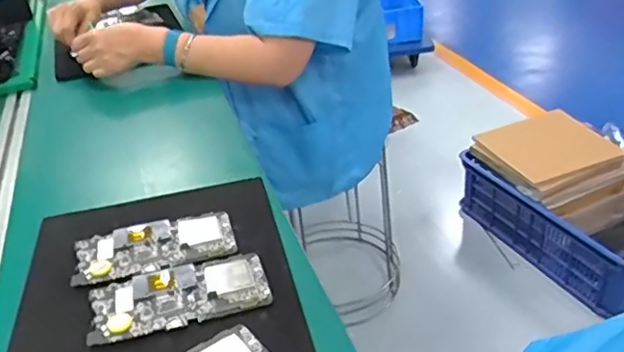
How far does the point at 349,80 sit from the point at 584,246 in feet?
2.240

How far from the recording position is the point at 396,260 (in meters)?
1.531

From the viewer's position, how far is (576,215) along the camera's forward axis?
1523 millimetres

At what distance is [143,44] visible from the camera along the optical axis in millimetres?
937

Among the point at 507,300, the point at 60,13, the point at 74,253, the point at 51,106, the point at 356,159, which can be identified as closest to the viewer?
the point at 74,253

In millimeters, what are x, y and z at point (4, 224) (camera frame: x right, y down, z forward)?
(-338, 53, 639)

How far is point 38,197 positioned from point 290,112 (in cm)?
51.6

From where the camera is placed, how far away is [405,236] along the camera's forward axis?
154.5cm

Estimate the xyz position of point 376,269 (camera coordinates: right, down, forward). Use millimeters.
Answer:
(177, 258, 1607)

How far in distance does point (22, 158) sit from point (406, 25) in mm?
1934

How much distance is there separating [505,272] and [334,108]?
0.756 metres

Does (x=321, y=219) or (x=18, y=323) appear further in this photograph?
(x=321, y=219)

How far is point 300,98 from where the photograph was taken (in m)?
1.082

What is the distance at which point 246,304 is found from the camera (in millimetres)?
506

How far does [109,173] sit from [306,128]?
0.458 metres

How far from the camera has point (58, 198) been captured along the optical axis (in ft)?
2.236

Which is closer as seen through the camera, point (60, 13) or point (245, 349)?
point (245, 349)

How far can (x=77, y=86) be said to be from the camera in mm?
972

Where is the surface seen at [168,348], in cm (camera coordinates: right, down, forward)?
(-11.7, 14.0, 47.1)

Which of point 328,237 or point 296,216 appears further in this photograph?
point 328,237

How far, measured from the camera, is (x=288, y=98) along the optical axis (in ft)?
3.527

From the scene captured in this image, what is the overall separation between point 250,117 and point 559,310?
92.0 cm

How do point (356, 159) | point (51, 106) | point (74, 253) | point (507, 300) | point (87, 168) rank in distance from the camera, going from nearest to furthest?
point (74, 253) < point (87, 168) < point (51, 106) < point (356, 159) < point (507, 300)
